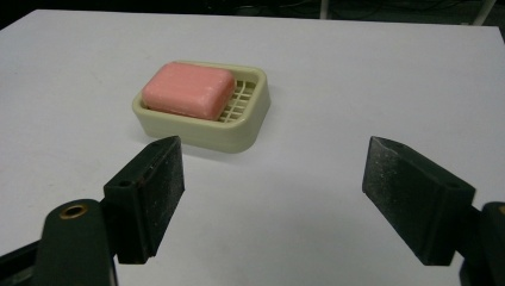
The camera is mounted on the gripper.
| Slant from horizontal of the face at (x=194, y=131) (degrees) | 85 deg |
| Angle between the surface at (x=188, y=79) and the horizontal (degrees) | 3 deg |
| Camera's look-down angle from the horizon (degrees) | 51 deg |
